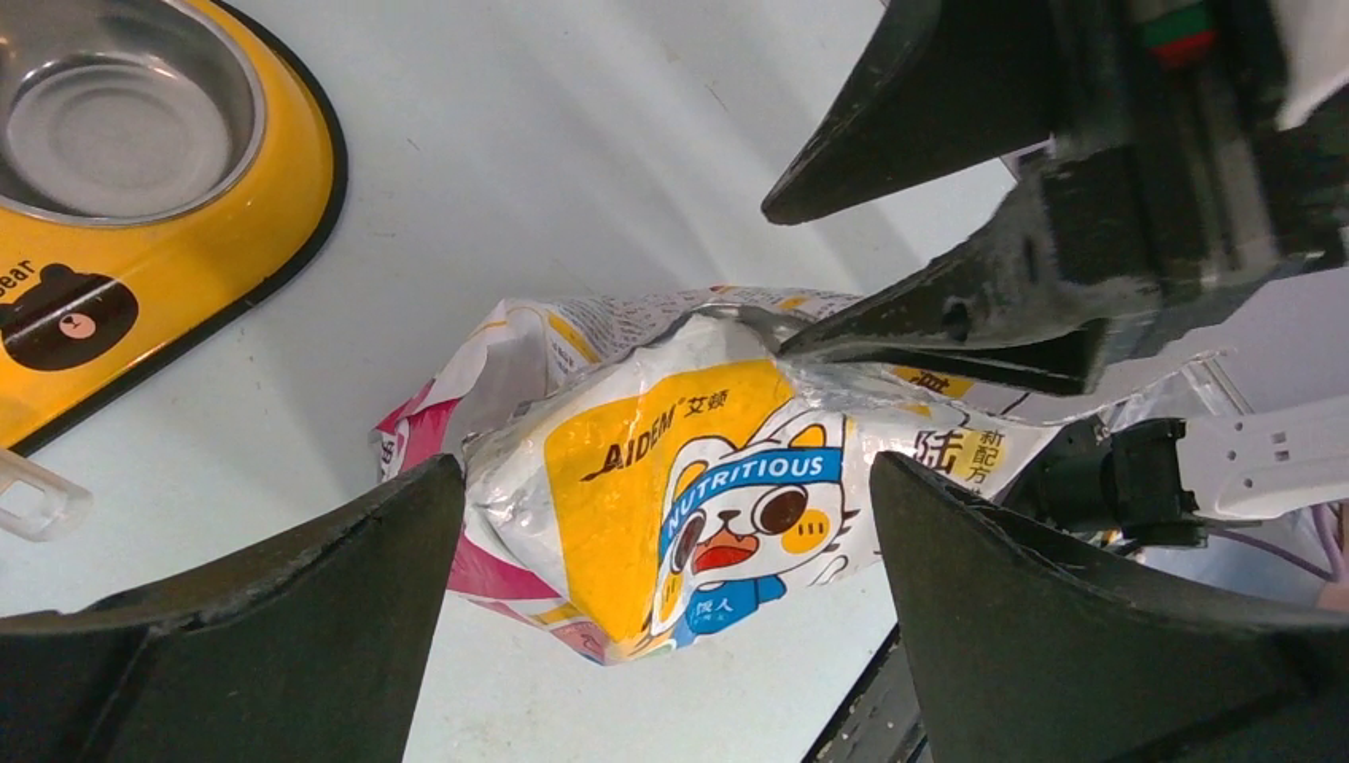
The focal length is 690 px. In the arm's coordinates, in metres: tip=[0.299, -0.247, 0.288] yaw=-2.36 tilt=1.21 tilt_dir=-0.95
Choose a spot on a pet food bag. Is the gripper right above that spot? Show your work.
Pet food bag: pixel (667, 453)
Where the gripper would land: (607, 490)
Error right in the image: about 0.018 m
Error up in the image: about 0.011 m
Image right, in the arm's axes = (cos(yaw), sin(yaw)) = (cos(-2.36), sin(-2.36)) = (-0.710, -0.704)
Image up, in the arm's axes = (-sin(yaw), cos(yaw)) = (0.704, -0.710)
Move = error right * image right + error up * image up = 0.018 * (-0.710, -0.704) + 0.011 * (0.704, -0.710) = (-0.005, -0.020) m
New position = tip + move = (0.299, -0.247) + (-0.005, -0.020) = (0.294, -0.267) m
Length of the move = sqrt((-0.005)^2 + (-0.020)^2) = 0.021 m
Lined up (within 0.02 m)? 0.021 >= 0.02, so no
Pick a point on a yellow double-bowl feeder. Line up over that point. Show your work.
Yellow double-bowl feeder: pixel (175, 151)
Where the gripper would land: (607, 490)
Error right in the image: about -0.185 m
Error up in the image: about 0.206 m
Image right, in the arm's axes = (cos(yaw), sin(yaw)) = (cos(-2.36), sin(-2.36)) = (-0.710, -0.704)
Image up, in the arm's axes = (-sin(yaw), cos(yaw)) = (0.704, -0.710)
Move = error right * image right + error up * image up = -0.185 * (-0.710, -0.704) + 0.206 * (0.704, -0.710) = (0.276, -0.016) m
New position = tip + move = (0.299, -0.247) + (0.276, -0.016) = (0.575, -0.263) m
Length of the move = sqrt(0.276^2 + (-0.016)^2) = 0.276 m
Lined up already (within 0.02 m)? 0.276 >= 0.02, so no
